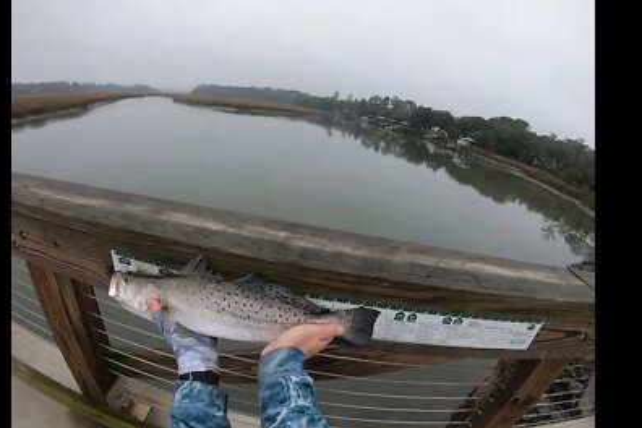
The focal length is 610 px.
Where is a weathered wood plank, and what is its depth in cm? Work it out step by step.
Position in the image: (289, 256)
Edges: (12, 213), (590, 305)
Span in pixels = sqrt((590 - 12)**2 + (305 - 213)**2) = 585 px
Actual span ~ 120.5 cm
Depth = focal length * actual span / span in pixels = 610 * 120.5 / 585 = 125.6 cm
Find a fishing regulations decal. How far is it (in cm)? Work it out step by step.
Position in the image: (404, 318)
Edges: (112, 260), (530, 341)
Span in pixels = sqrt((530 - 112)**2 + (341 - 260)**2) = 426 px
Actual span ~ 93.1 cm
Depth = focal length * actual span / span in pixels = 610 * 93.1 / 426 = 133.3 cm
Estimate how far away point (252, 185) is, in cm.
138.2
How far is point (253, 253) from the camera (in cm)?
120.9
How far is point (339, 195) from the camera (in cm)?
135.3
